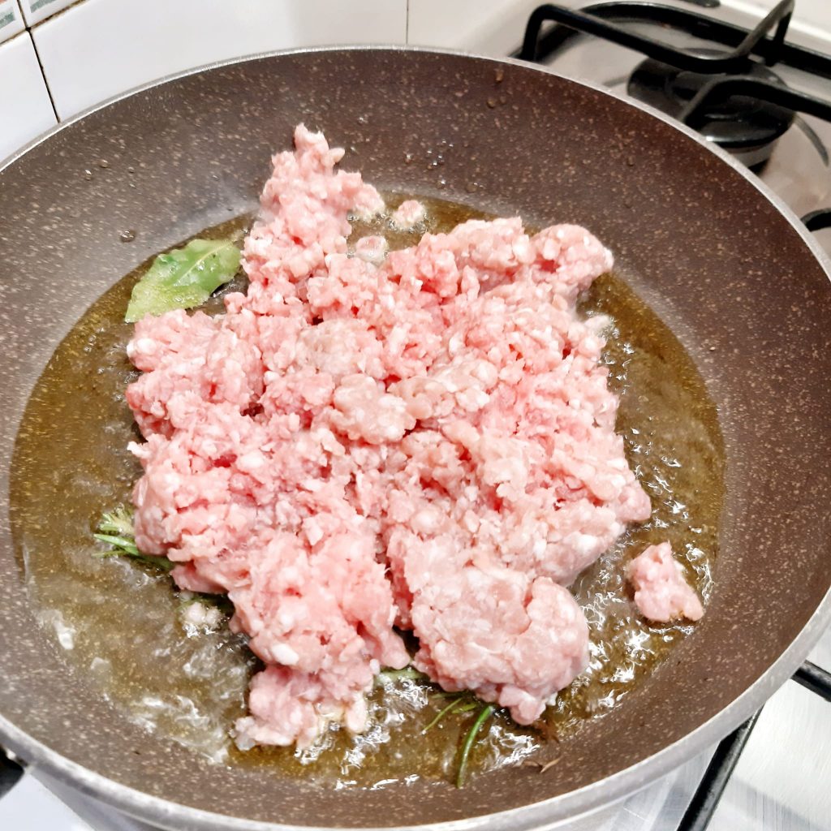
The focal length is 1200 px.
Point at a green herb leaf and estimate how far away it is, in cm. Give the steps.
Pixel: (183, 277)
Opposite edges: (124, 317), (237, 247)
Size in the image = √((237 − 124)² + (317 − 247)²) = 133 px
True size ≈ 4.5 cm
Depth = focal length × true size ÷ size in the image = 1200 × 4.5 ÷ 133 = 40.6 cm
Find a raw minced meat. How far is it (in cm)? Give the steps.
Pixel: (385, 454)
Opposite edges: (318, 135), (435, 679)
Size in the image = √((435 − 318)² + (679 − 135)²) = 556 px
True size ≈ 16.2 cm
Depth = focal length × true size ÷ size in the image = 1200 × 16.2 ÷ 556 = 35.0 cm
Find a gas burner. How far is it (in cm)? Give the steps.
Pixel: (718, 115)
Opposite edges: (633, 72), (783, 134)
Size in the image = √((783 − 633)² + (134 − 72)²) = 162 px
True size ≈ 6.2 cm
Depth = focal length × true size ÷ size in the image = 1200 × 6.2 ÷ 162 = 45.9 cm
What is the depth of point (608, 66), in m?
0.496
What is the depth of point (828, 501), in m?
0.356
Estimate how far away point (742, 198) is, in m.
0.402
